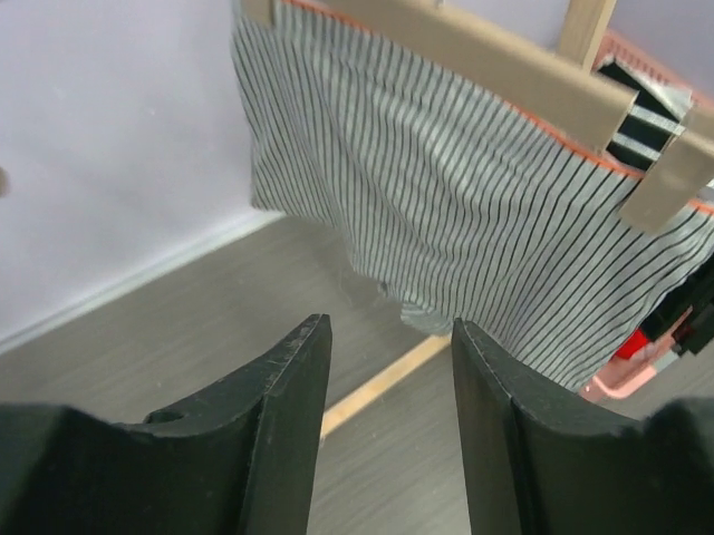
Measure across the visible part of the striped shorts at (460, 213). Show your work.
Real size: about 30.2 cm
Edges: (243, 103), (650, 309)
Size in pixels = sqrt((650 - 243)^2 + (309 - 103)^2) = 456 px
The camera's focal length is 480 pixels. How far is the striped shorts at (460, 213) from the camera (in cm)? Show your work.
Distance = focal length * real size / size in pixels = 480 * 30.2 / 456 = 31.8 cm
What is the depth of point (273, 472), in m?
0.09
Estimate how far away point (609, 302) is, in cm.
28.1
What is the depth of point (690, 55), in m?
0.73
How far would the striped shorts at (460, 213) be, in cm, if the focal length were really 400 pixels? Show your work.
Distance = focal length * real size / size in pixels = 400 * 30.2 / 456 = 26.5 cm
